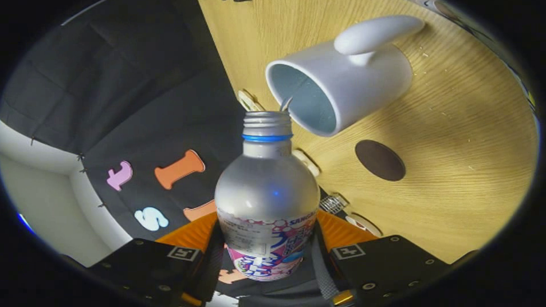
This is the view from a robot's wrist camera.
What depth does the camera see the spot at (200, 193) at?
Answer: 716 mm
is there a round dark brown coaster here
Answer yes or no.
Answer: Yes
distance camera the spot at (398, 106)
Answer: 116 mm
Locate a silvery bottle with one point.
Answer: (267, 189)
